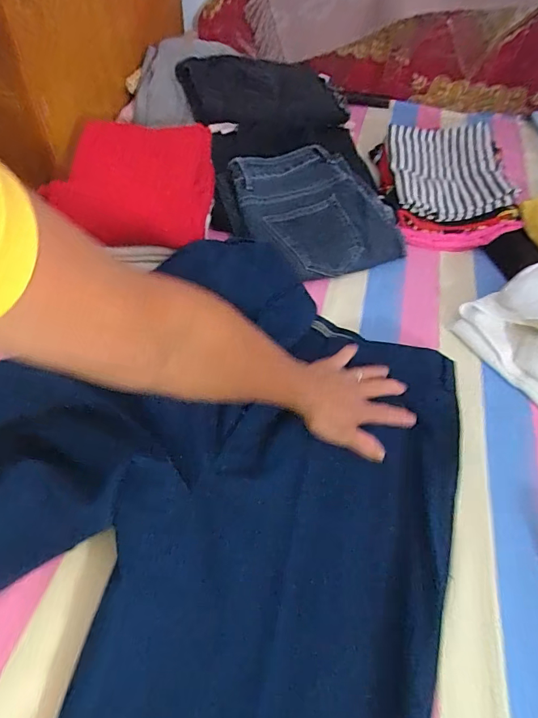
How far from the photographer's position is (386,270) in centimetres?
66.8

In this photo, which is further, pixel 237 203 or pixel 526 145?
pixel 526 145

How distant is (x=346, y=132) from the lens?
83.1cm

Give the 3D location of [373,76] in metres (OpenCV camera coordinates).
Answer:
(0.231, -0.623, 0.958)

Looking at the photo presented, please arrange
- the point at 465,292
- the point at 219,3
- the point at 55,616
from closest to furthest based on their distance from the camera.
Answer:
1. the point at 55,616
2. the point at 465,292
3. the point at 219,3

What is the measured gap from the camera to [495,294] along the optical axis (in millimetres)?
595

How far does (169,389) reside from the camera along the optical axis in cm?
29.6

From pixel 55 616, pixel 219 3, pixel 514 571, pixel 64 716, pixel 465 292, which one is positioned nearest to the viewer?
pixel 64 716

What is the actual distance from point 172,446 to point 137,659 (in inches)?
6.94

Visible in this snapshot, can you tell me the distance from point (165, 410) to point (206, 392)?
138 mm

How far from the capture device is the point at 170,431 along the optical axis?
434 mm

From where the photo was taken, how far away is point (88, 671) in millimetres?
348

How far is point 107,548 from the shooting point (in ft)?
1.294

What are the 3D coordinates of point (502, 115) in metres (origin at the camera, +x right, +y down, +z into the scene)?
(0.505, -0.526, 0.940)

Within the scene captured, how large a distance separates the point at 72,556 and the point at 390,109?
3.354 feet

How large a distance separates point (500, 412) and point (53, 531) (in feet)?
1.628

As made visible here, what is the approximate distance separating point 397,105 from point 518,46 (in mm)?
242

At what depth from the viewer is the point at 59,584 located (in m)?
0.378

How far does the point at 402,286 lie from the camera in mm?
649

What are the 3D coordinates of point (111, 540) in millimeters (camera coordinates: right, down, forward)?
(-144, 166, 398)

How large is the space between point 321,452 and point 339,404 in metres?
0.060

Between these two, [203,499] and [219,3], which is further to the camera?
[219,3]

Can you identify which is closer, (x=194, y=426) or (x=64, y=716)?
(x=64, y=716)
